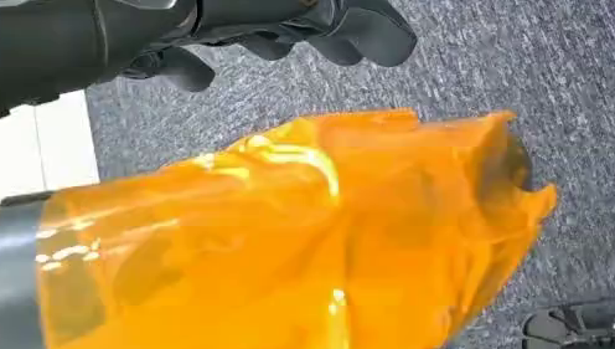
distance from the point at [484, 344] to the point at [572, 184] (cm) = 18.2
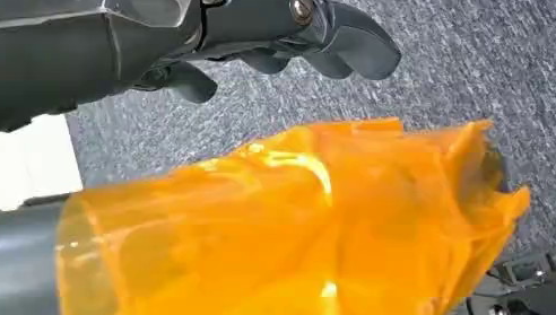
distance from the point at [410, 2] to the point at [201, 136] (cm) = 38.9
